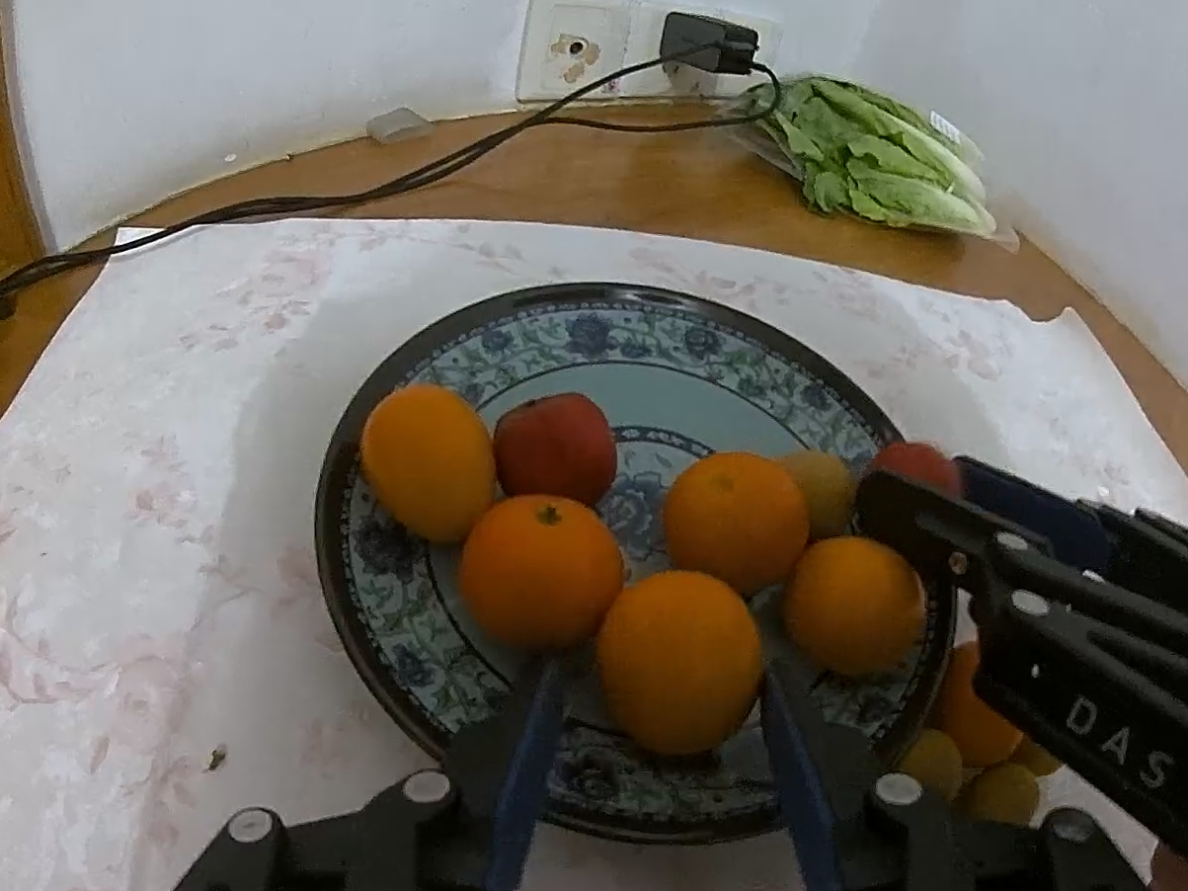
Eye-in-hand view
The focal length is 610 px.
### is the orange at (x=678, y=637) over 10 mm wide
yes

### Tell me how far it is between the blue-patterned plate at (x=689, y=378) and the red apple at (x=552, y=445).
~79 mm

